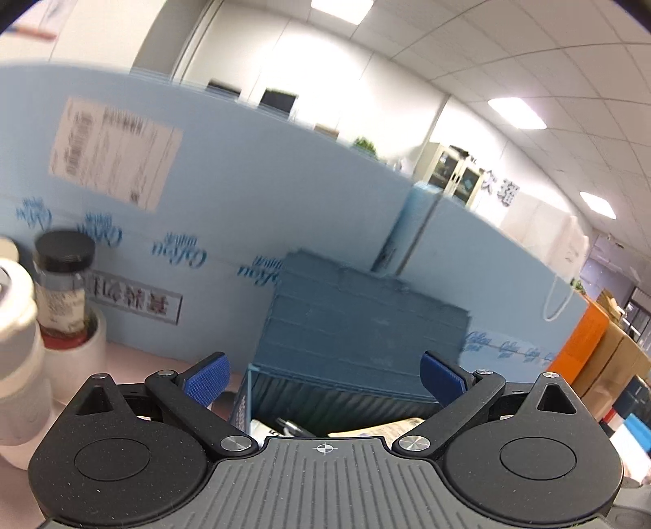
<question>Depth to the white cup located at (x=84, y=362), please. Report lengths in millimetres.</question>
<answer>191 millimetres.</answer>
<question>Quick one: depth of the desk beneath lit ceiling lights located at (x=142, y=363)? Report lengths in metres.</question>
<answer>0.279 metres.</answer>
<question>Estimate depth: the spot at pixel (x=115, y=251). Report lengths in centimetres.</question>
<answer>23.6 centimetres.</answer>
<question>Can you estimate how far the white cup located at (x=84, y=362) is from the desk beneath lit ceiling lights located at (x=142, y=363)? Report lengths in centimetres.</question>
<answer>9.0 centimetres.</answer>
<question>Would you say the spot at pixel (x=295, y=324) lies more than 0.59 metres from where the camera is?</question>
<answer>No.</answer>
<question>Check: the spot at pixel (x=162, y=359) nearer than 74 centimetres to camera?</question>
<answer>Yes.</answer>
